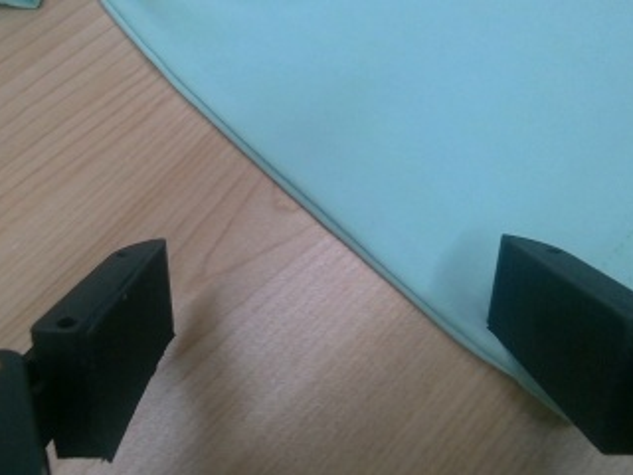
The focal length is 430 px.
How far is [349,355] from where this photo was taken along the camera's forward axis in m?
0.106

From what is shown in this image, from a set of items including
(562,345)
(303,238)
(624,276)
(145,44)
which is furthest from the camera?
(145,44)

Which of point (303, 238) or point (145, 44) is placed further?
point (145, 44)

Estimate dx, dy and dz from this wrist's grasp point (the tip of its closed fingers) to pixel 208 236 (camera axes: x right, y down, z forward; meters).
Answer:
(-0.032, -0.008, 0.005)

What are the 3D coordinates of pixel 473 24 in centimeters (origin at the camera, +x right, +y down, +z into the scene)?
(4.9, -6.6, 13.7)

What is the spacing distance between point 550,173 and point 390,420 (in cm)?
7.0

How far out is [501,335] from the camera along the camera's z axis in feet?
0.328

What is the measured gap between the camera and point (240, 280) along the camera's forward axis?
0.114 m

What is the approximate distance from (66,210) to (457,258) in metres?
0.111

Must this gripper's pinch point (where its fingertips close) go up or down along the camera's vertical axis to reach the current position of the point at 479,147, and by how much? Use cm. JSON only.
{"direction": "up", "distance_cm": 3.0}

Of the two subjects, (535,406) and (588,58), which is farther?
(588,58)

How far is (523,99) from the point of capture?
12.0 centimetres

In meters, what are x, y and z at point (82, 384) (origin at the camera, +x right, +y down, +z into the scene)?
(-0.035, 0.022, 0.062)

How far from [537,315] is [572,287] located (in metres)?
0.010

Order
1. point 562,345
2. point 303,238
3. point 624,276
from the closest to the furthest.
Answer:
point 562,345 < point 624,276 < point 303,238

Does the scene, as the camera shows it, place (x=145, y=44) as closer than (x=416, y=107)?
No

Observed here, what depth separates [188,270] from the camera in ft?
0.378

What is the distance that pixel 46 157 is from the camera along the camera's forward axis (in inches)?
5.24

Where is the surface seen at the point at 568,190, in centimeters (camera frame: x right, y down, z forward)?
(6.0, -1.1, 10.6)

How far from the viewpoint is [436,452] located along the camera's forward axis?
0.097m

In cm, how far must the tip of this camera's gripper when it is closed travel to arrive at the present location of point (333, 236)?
0.9

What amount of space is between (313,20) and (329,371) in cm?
11.6

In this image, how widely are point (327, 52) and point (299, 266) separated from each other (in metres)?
0.071

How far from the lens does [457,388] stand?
0.335 ft

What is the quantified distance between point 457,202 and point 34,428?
92 millimetres

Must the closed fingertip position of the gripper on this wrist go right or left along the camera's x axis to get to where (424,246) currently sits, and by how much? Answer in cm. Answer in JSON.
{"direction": "right", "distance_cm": 2.3}

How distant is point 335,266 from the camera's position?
0.377 feet
